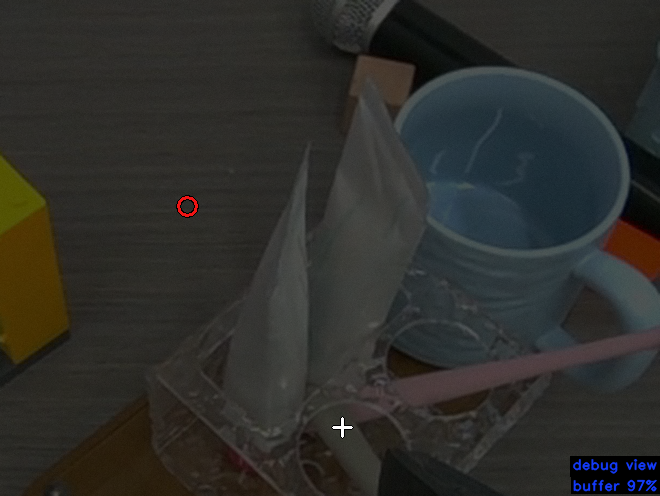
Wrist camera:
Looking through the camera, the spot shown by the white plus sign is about 322mm away.
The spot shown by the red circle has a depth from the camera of 489mm.
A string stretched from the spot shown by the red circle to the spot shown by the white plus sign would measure 202mm.
